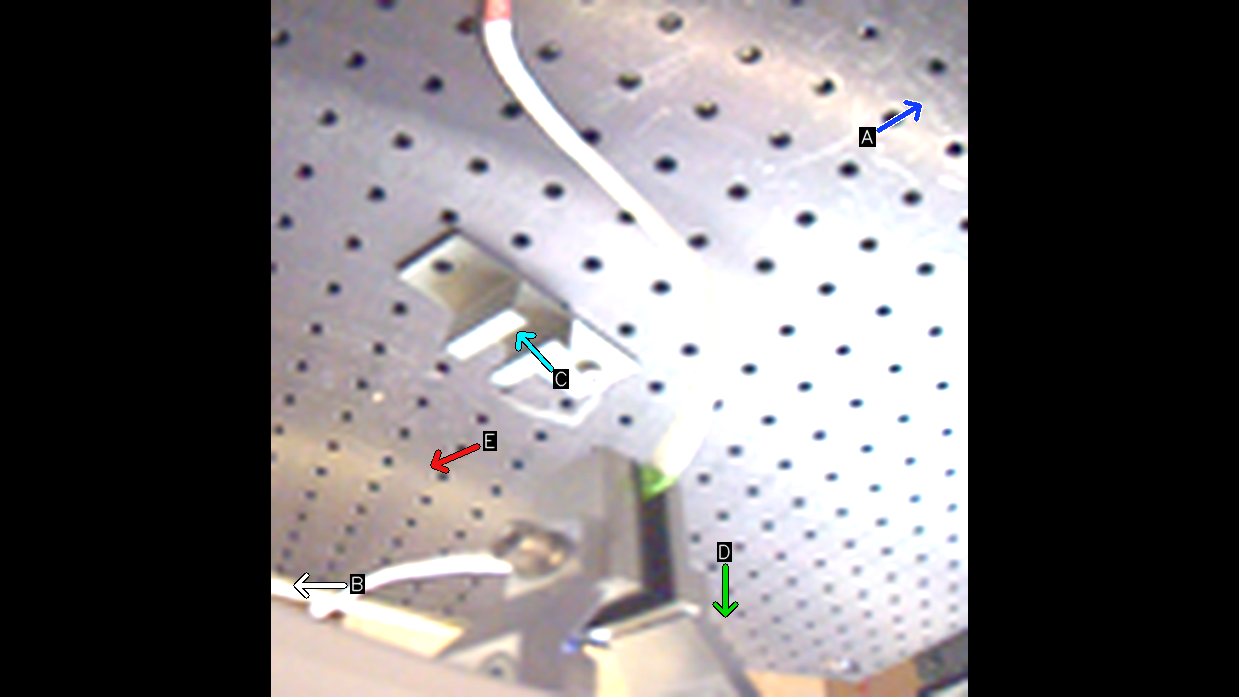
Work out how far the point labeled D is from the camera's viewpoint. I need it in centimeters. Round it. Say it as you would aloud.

forty-one centimetres

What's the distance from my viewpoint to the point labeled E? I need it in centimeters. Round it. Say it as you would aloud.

thirty-two centimetres

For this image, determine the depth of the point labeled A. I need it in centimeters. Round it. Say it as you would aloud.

twenty centimetres

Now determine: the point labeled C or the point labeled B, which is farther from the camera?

the point labeled B

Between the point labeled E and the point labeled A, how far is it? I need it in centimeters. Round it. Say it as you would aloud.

twenty-five centimetres

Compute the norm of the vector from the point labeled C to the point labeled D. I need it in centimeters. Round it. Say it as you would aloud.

twenty-seven centimetres

